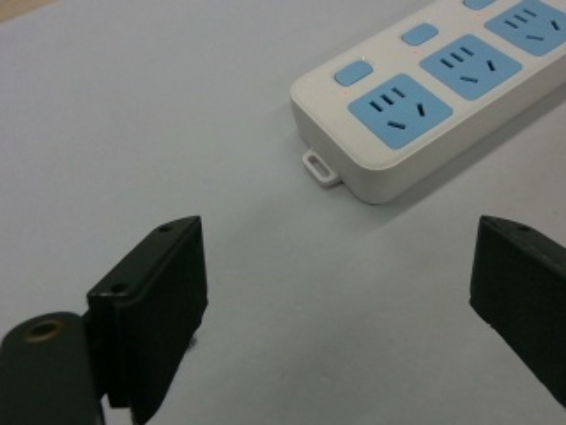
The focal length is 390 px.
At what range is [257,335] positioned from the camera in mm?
158

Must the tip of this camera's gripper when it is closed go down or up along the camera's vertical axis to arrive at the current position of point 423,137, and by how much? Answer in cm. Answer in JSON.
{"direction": "up", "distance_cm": 3.9}

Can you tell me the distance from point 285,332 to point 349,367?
0.03 metres

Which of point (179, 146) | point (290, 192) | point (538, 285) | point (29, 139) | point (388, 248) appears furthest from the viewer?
point (29, 139)

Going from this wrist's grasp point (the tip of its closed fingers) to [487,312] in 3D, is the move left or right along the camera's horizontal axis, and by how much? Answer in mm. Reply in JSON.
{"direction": "right", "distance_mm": 32}

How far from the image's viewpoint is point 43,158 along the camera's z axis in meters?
0.23

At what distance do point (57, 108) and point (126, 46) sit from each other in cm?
6.6

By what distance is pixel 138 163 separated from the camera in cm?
21.9

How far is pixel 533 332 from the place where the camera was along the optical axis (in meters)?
0.07

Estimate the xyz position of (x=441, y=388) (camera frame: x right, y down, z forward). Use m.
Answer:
(0.057, 0.064, 0.135)

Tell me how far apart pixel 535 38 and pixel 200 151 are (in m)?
0.18

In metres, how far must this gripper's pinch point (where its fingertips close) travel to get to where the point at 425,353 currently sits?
0.07

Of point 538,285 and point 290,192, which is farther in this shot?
point 290,192

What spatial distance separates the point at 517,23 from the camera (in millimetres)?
183

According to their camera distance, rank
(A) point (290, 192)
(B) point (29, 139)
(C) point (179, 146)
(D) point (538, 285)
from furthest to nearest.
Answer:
(B) point (29, 139) → (C) point (179, 146) → (A) point (290, 192) → (D) point (538, 285)

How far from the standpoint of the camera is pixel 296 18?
10.38 inches

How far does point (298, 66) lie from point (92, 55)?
0.15 metres

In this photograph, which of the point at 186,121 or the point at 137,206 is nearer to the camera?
the point at 137,206

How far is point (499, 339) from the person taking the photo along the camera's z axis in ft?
0.46

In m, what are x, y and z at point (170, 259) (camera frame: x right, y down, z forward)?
(-0.023, 0.010, 0.080)

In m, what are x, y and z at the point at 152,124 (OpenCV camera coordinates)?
(-0.077, -0.052, 0.233)

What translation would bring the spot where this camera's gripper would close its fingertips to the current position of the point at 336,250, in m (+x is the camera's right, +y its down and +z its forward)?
(0.007, 0.009, 0.058)

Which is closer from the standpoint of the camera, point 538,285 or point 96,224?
point 538,285

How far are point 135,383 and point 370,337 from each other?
101 millimetres

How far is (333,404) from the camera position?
0.14m

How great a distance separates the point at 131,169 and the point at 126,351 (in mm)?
168

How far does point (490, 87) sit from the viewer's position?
16.6 centimetres
